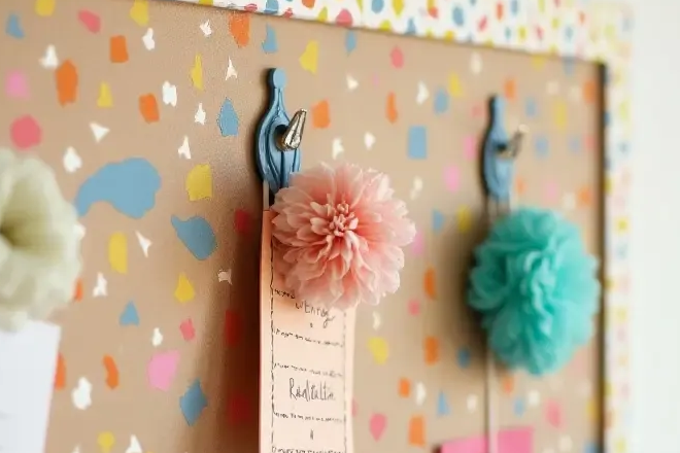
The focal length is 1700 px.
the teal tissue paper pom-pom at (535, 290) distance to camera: 31.2 inches
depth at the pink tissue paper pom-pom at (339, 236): 27.3 inches
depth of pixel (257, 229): 28.6 inches
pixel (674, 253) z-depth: 38.3 inches
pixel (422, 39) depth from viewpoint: 31.4 inches
